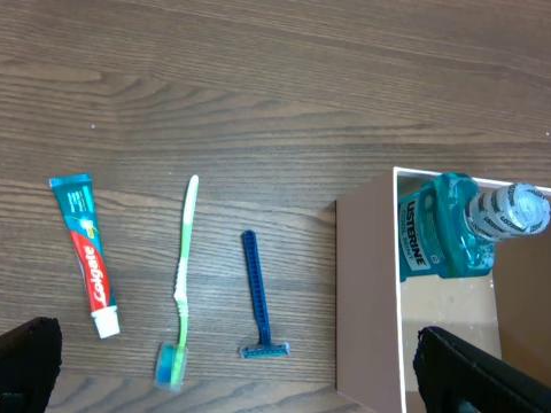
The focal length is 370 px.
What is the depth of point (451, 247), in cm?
25.3
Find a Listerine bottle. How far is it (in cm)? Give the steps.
Pixel: (456, 218)
Edges: (471, 179), (477, 275)
Apparent span = √((477 − 471)² + (275 − 179)²) = 96 px
Physical span ≈ 6.6 cm
Depth = focal length × physical span / apparent span = 370 × 6.6 / 96 = 25.4 cm
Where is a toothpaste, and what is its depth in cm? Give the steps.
Pixel: (70, 187)
Edges: (68, 175), (118, 332)
Apparent span = √((118 − 68)² + (332 − 175)²) = 165 px
Physical span ≈ 14.3 cm
Depth = focal length × physical span / apparent span = 370 × 14.3 / 165 = 32.1 cm
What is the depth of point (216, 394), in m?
0.320
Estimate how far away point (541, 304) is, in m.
0.345
